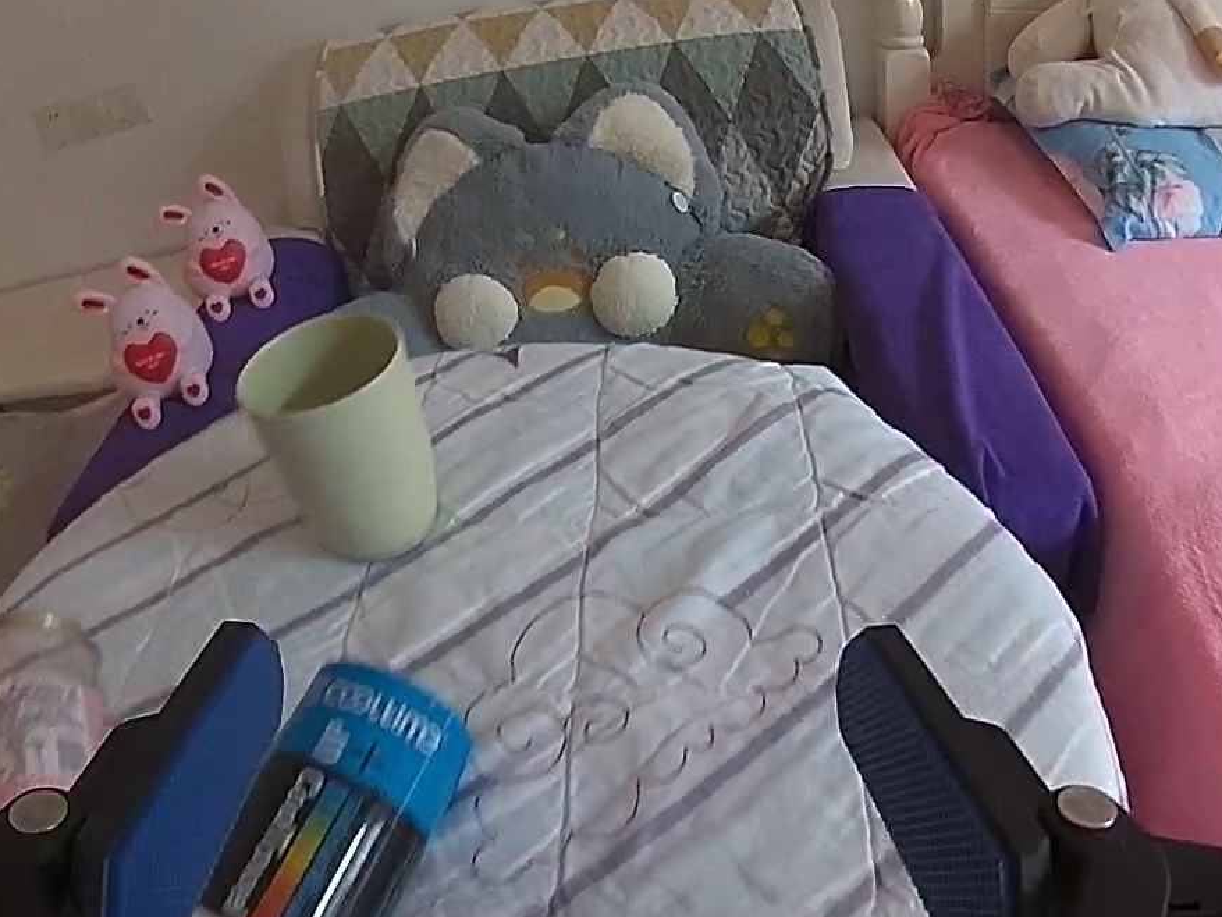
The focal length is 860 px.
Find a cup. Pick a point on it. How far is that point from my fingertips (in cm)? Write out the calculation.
Where the fingertips would meet: pixel (562, 649), depth ≈ 12.9 cm
Cup: pixel (350, 468), depth ≈ 37.0 cm
Ahead = object depth - fingertip depth = 37.0 - 12.9 = 24.1 cm
Right of the fingertips ≈ -9.1 cm
Down from the fingertips ≈ -1.2 cm
Straight-line distance = √(ahead² + right² + down²) = √(24.1² + (-9.1)² + (-1.2)²) = 25.8 cm
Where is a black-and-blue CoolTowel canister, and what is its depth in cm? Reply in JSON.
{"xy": [358, 782], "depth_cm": 25.0}
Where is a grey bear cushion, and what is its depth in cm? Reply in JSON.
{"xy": [582, 235], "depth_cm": 93.7}
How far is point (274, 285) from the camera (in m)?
0.997
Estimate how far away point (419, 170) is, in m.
1.000
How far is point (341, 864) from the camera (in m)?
0.231
